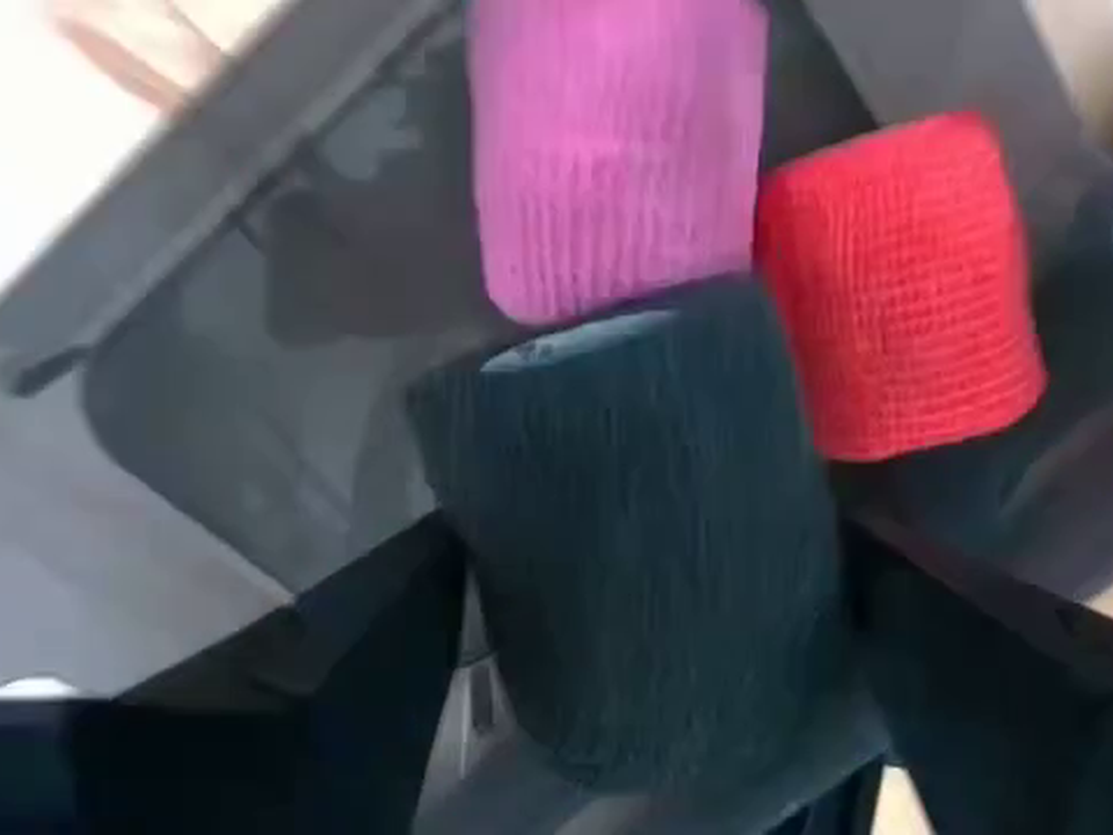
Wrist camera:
Question: To set a cup at the far left of the pair in the image, next to which object should it go, the red roll located at [905, 277] or the pink roll located at [615, 151]?
A: the pink roll B: the red roll
Answer: A

Question: In the camera image, which one lacks the other on its left side: the red roll located at [905, 277] or the black roll located at [638, 534]?
A: the red roll B: the black roll
Answer: B

